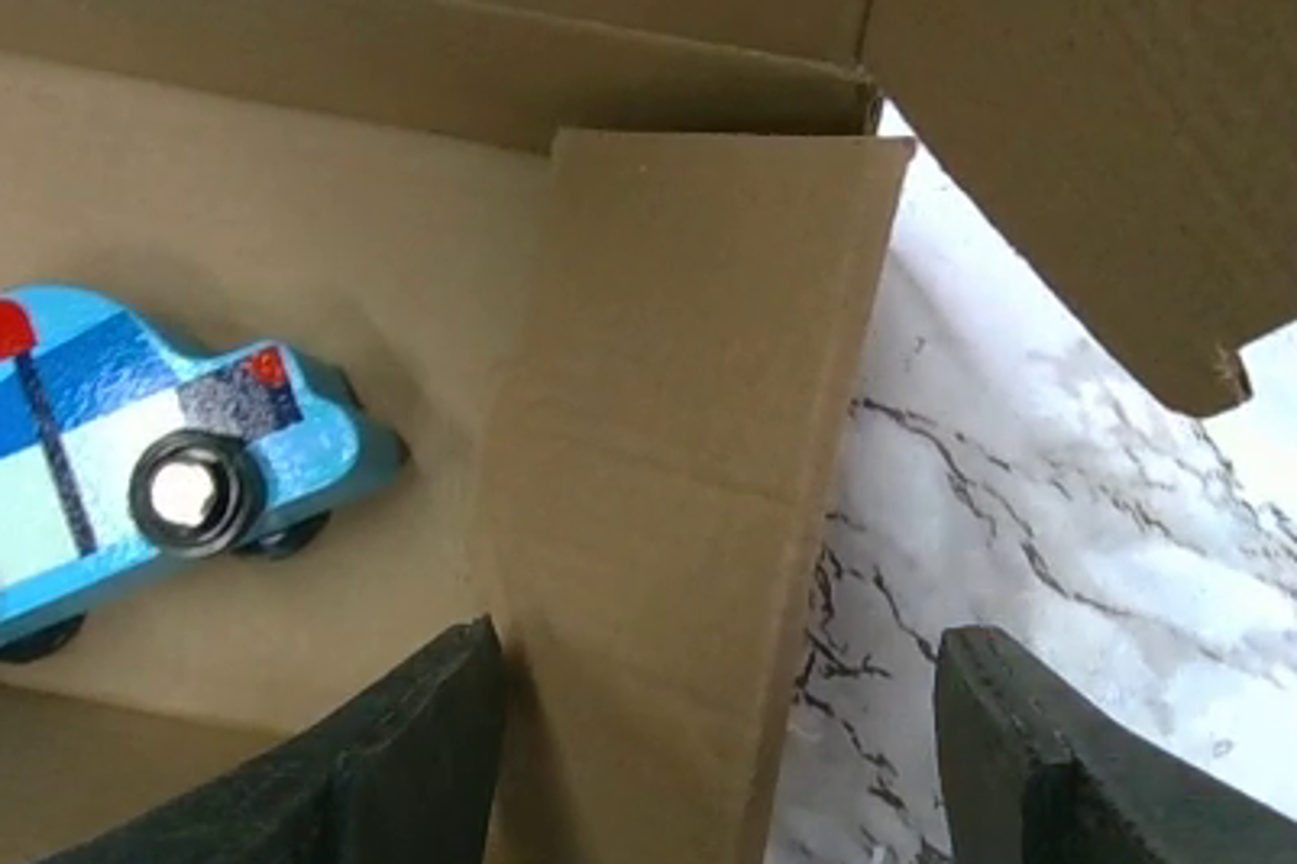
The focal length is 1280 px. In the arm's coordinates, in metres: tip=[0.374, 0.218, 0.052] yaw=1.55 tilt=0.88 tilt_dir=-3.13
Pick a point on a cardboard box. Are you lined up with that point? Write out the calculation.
Cardboard box: pixel (1240, 63)
Spot straight below the gripper: (717, 647)
Error right in the image ≈ 0.040 m
Error up in the image ≈ 0.046 m
Image right, in the arm's axes = (cos(yaw), sin(yaw)) = (cos(1.55), sin(1.55)) = (0.021, 1.000)
Image up, in the arm's axes = (-sin(yaw), cos(yaw)) = (-1.000, 0.021)
Move = error right × image right + error up × image up = 0.040 × (0.021, 1.000) + 0.046 × (-1.000, 0.021) = (-0.045, 0.041) m
Target = tip + move = (0.374, 0.218) + (-0.045, 0.041) = (0.329, 0.259) m
Distance to move = √((-0.045)² + 0.041²) = 0.061 m
Lined up (within 0.02 m)? 0.061 ≥ 0.02, so no
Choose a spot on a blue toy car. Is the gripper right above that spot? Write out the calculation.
Blue toy car: pixel (92, 454)
Spot straight below the gripper: (717, 647)
Error right in the image ≈ -0.081 m
Error up in the image ≈ 0.023 m
Image right, in the arm's axes = (cos(yaw), sin(yaw)) = (cos(1.55), sin(1.55)) = (0.021, 1.000)
Image up, in the arm's axes = (-sin(yaw), cos(yaw)) = (-1.000, 0.021)
Move = error right × image right + error up × image up = -0.081 × (0.021, 1.000) + 0.023 × (-1.000, 0.021) = (-0.025, -0.081) m
Target = tip + move = (0.374, 0.218) + (-0.025, -0.081) = (0.349, 0.137) m
Distance to move = √((-0.025)² + (-0.081)²) = 0.085 m
Lined up (within 0.02 m)? 0.085 ≥ 0.02, so no
